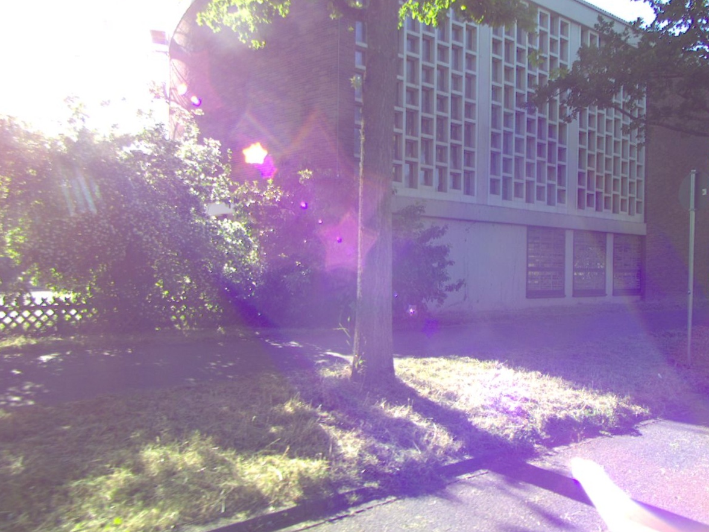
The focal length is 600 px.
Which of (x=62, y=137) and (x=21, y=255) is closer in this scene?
(x=21, y=255)

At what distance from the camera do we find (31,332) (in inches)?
433

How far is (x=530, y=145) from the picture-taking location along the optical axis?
19572 mm

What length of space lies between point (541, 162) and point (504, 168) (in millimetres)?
2051

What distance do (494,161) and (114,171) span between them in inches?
473

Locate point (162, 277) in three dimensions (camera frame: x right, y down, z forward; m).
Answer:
(-3.58, 0.21, 11.36)

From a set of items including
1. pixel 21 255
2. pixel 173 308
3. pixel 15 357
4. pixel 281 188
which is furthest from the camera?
pixel 281 188

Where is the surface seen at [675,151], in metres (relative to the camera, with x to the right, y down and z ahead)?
(13.38, -4.58, 24.46)

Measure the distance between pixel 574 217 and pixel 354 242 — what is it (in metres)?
10.4

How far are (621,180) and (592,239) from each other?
2.89m

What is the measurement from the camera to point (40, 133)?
10621 mm

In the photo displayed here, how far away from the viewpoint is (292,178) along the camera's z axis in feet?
49.4

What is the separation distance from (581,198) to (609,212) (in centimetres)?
154

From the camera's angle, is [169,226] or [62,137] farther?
[169,226]

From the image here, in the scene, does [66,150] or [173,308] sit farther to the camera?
[173,308]

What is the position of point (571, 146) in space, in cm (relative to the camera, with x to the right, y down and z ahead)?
(752, -398, 2048)

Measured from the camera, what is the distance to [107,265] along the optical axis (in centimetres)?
1108

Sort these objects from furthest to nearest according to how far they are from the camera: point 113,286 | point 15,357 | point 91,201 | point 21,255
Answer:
1. point 113,286
2. point 91,201
3. point 21,255
4. point 15,357

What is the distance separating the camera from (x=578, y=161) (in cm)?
2073

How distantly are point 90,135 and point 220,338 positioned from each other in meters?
4.29

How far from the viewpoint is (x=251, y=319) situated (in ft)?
43.9

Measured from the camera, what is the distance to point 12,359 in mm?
8276

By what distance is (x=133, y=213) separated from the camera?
1051 cm
